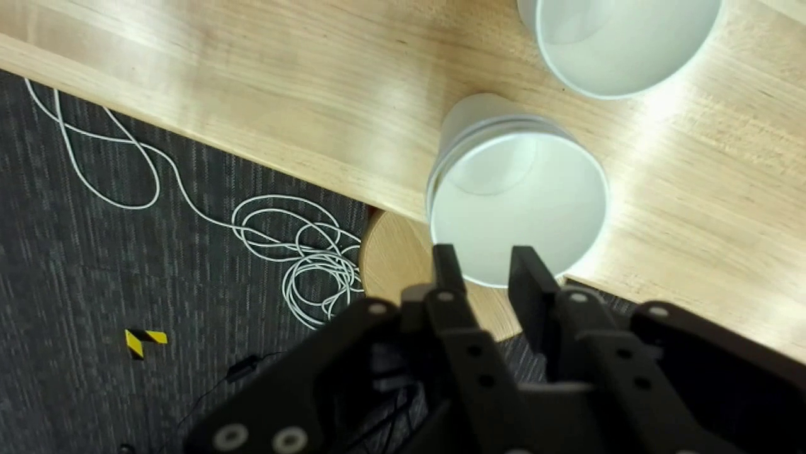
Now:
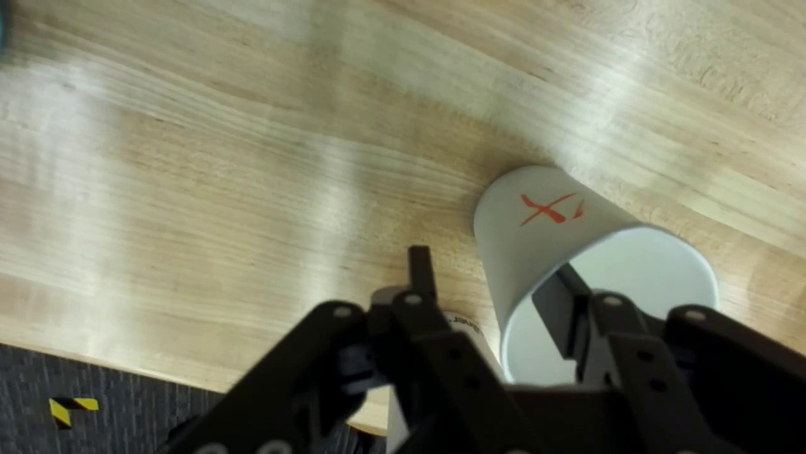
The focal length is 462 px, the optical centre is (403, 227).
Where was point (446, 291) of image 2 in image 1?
[491, 72]
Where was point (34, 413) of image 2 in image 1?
[112, 342]
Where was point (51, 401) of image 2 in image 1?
[127, 332]
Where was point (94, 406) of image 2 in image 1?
[164, 339]
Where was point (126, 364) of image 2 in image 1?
[218, 139]
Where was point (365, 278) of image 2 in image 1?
[419, 54]
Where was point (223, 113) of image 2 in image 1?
out of view
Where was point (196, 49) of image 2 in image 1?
out of view
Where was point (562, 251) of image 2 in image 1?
moved
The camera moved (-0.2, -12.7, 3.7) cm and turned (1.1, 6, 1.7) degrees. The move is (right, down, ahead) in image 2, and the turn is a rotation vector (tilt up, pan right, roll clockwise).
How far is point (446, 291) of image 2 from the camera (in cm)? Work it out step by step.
Match in image 1: (491, 72)
Lens distortion: small
Corrected for the turn = (491, 72) rotated by (-1.1, -6, -1.7) degrees = (437, 82)
Disparity in y = 82 - 291 = -209 px
Pixels from centre = 82 - 227 = -145 px
Depth = (focal length × move down - pixels from centre × move ahead) / disparity = (462 × (-12.7) - (-145) × 3.7) / (-209) = (-5867.4 - (-536.5)) / (-209) = -5330.9 / (-209) = 25.5 cm
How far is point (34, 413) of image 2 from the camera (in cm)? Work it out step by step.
Match in image 1: (112, 342)
Lens distortion: small
Corrected for the turn = (112, 342) rotated by (-1.1, -6, -1.7) degrees = (42, 371)
Disparity in y = 371 - 413 = -42 px
Pixels from centre = 371 - 227 = 144 px
Depth = (focal length × move down - pixels from centre × move ahead) / disparity = (462 × (-12.7) - 144 × 3.7) / (-42) = (-5867.4 - 532.8) / (-42) = -6400.2 / (-42) = 152.4 cm
